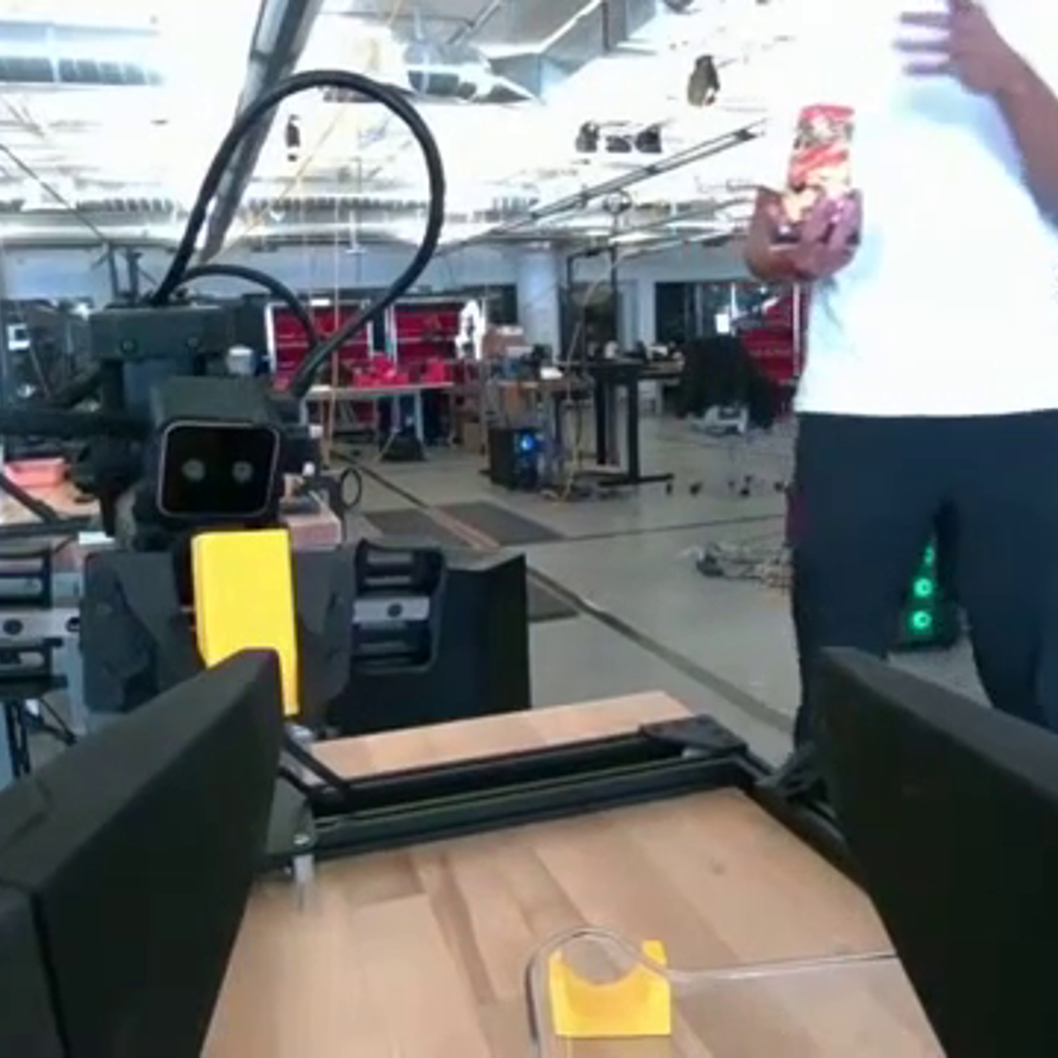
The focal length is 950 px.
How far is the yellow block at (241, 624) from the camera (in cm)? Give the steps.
Real span: about 3.0 cm
Opposite edges: (198, 627), (295, 621)
Span in the image = sqrt((295 - 198)^2 + (627 - 621)^2) = 97 px
Distance = focal length * real span / span in the image = 950 * 3.0 / 97 = 29.4 cm
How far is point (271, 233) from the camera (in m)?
5.213
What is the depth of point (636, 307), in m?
5.707
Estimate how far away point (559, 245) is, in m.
5.543
